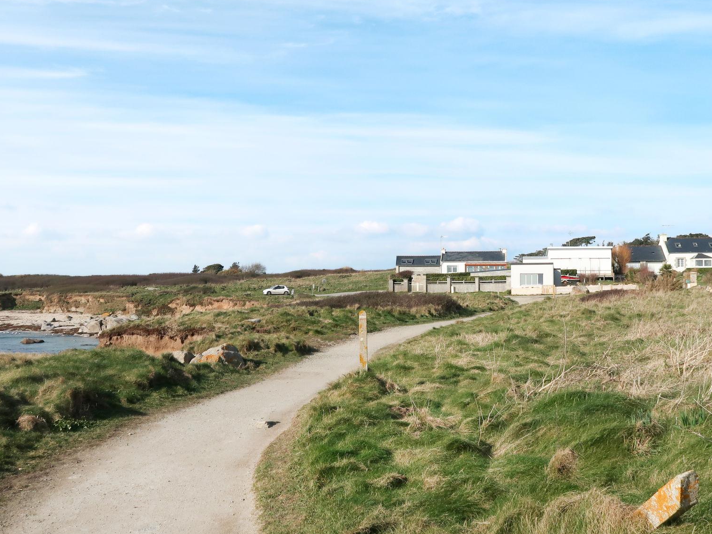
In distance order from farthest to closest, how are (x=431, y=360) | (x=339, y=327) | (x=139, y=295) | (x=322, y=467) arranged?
(x=139, y=295) → (x=339, y=327) → (x=431, y=360) → (x=322, y=467)

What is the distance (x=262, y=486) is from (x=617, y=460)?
14.6 ft

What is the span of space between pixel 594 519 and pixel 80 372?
40.9ft

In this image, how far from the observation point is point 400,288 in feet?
195

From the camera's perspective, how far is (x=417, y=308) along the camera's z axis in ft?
121

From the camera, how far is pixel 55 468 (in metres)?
9.54

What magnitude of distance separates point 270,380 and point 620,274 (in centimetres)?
7220

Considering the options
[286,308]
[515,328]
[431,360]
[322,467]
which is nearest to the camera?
[322,467]

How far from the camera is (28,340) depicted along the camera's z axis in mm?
39433

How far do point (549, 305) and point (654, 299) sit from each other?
534 cm

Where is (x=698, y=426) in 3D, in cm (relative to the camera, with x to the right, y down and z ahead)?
(386, 180, 747)

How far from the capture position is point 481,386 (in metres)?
12.3

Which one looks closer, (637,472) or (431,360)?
(637,472)

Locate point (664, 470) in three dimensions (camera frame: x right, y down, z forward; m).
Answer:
(3.07, 2.04, 6.59)

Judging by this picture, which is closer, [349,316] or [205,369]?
[205,369]

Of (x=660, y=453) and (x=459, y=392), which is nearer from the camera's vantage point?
(x=660, y=453)

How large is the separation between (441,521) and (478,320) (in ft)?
83.0

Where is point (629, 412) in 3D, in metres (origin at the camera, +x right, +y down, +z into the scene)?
(3.51, 1.88, 8.47)

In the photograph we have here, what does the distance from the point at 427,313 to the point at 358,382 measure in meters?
23.4

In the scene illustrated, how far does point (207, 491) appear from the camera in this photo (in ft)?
28.2

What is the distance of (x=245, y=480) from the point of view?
9056mm

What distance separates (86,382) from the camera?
13611mm

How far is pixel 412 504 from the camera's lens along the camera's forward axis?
7085 mm
